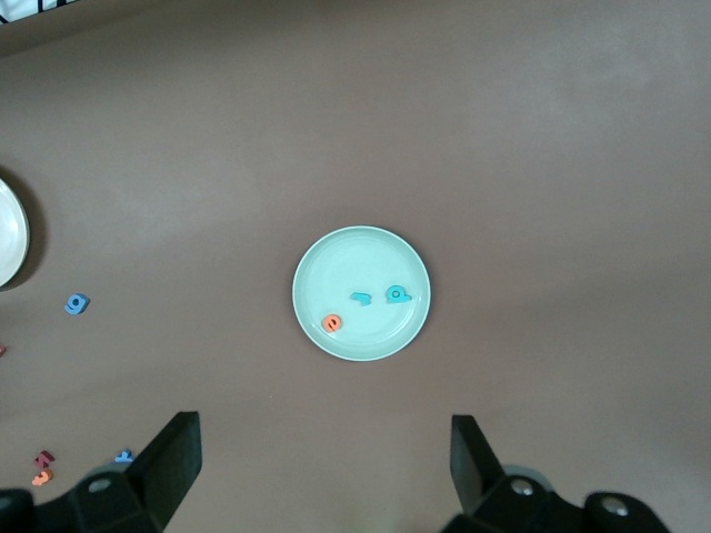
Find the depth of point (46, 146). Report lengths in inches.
24.7 in
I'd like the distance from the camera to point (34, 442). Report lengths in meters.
0.697 m
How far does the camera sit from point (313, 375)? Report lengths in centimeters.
66.5 cm
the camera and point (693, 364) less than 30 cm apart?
nope
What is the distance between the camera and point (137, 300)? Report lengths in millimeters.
657 mm
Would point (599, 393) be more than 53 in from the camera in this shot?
nope
